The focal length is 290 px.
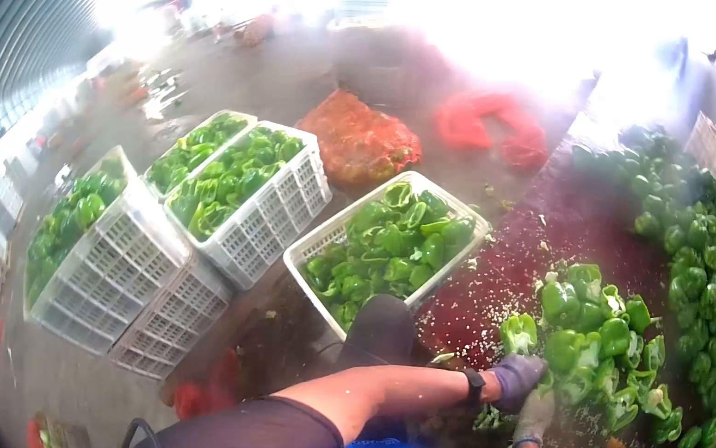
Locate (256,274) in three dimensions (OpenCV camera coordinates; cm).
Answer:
(-33.5, 16.7, 89.2)

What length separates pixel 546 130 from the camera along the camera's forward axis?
128.1cm

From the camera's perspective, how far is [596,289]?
0.460 metres

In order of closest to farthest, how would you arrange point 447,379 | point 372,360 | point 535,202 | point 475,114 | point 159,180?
point 447,379, point 372,360, point 535,202, point 159,180, point 475,114

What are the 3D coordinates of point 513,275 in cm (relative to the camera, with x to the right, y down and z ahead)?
(35.7, 12.4, 57.9)

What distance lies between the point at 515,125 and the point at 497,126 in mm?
110

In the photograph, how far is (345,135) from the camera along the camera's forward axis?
1200 millimetres

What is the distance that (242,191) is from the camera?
2.555 ft

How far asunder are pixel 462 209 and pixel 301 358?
718mm

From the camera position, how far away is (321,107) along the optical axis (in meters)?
1.439

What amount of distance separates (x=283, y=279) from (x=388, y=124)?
800 mm

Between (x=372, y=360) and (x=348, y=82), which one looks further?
(x=348, y=82)

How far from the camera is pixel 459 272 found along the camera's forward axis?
0.606 meters

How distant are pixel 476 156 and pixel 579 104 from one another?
43.29 inches

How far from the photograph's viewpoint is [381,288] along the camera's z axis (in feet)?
2.600

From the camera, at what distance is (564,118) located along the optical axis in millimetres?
1302

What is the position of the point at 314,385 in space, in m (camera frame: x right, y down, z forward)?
(-0.047, 0.170, 0.261)

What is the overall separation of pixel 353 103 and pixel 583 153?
111.0 centimetres

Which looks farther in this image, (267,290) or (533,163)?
(533,163)

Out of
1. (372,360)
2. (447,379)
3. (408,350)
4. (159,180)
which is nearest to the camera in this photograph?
(447,379)

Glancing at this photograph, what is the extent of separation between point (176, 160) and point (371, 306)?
0.956 metres

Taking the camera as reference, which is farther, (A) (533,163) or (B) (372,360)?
(A) (533,163)

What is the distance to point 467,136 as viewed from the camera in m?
1.423
